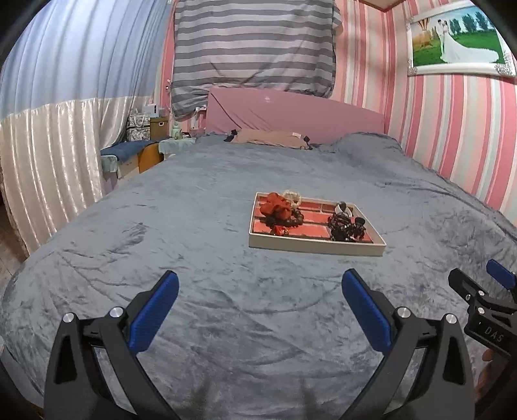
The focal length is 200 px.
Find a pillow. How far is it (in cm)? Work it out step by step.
Location: (268, 137)
Edges: (236, 135), (305, 141)
Size in the image = √((305 - 236)² + (141 - 135)²) = 69 px
True size ≈ 66.0 cm
Depth = focal length × true size / size in the image = 200 × 66.0 / 69 = 191.3 cm
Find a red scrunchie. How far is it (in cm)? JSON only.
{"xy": [275, 204], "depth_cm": 49.2}
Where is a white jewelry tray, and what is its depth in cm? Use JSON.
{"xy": [315, 247], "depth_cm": 41.1}
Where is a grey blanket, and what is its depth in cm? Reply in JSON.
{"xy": [194, 194], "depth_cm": 63.8}
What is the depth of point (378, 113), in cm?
180.3
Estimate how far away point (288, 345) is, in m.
0.227
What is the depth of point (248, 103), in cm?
185.0
